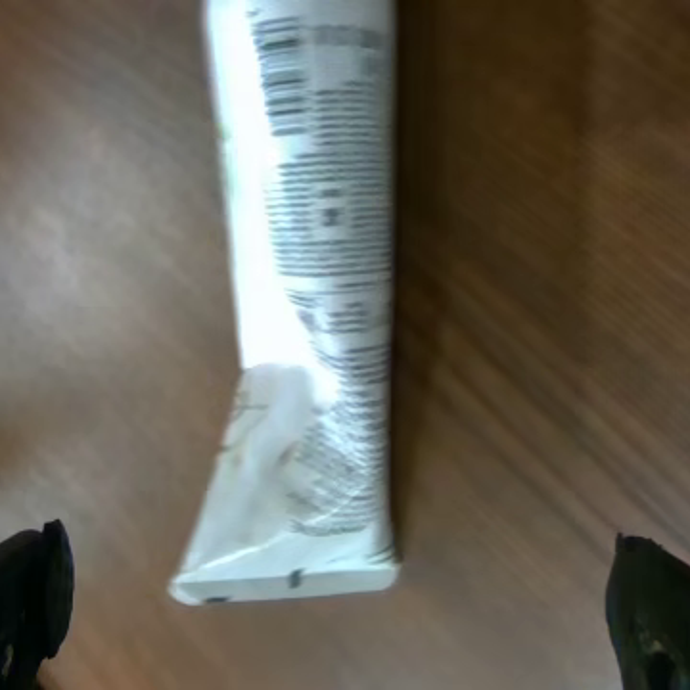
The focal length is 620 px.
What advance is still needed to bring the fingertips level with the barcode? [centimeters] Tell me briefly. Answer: 9 centimeters along the approach axis.
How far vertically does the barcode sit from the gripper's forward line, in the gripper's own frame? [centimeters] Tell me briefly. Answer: Just 8 centimeters up.
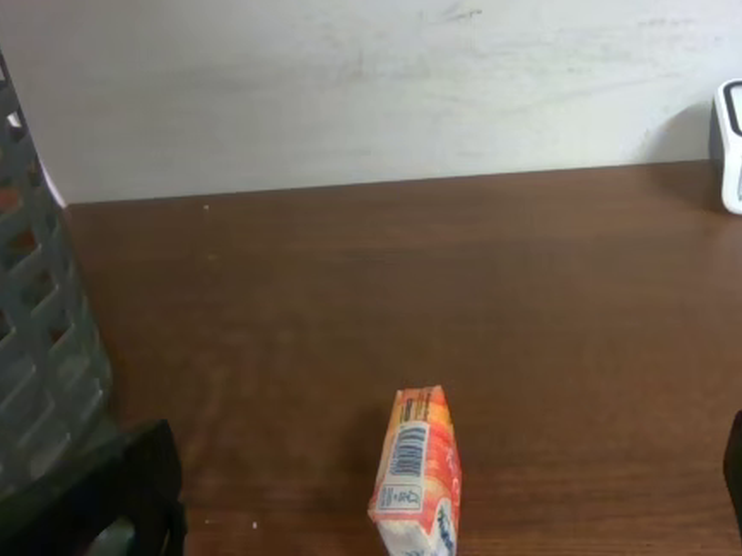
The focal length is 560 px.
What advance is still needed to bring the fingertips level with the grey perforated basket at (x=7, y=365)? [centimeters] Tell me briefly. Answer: 12 centimeters along the approach axis.
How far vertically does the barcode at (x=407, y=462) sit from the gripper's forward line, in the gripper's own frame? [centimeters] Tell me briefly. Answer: Just 11 centimeters down.
